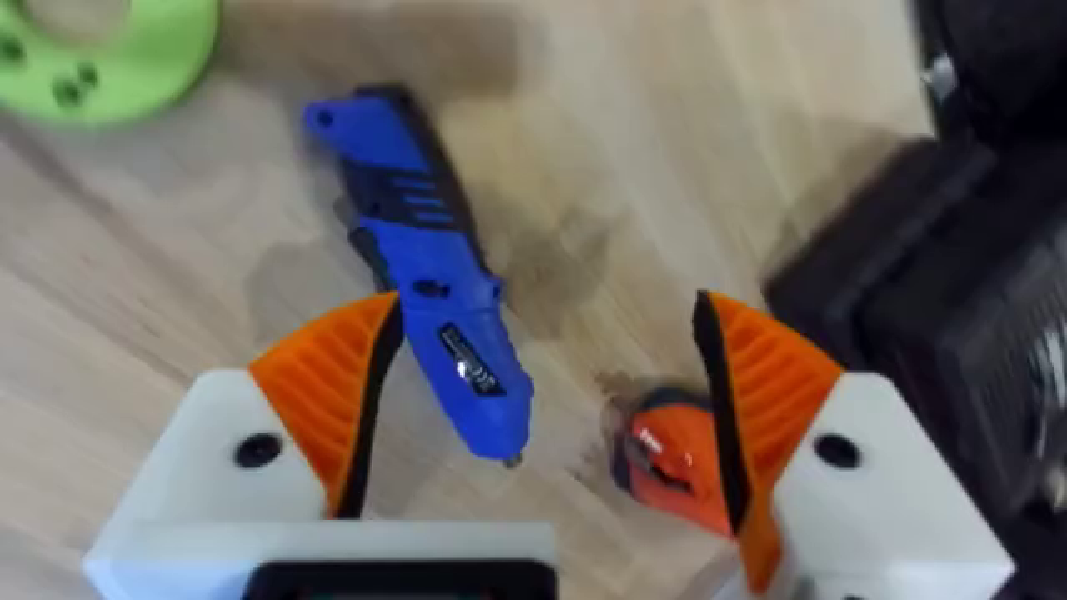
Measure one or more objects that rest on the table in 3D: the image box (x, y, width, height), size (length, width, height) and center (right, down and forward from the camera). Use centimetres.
- blue utility knife: [305, 87, 229, 378], [19.6, 5.0, 4.4], [-4.6, -0.4, 29.7] cm

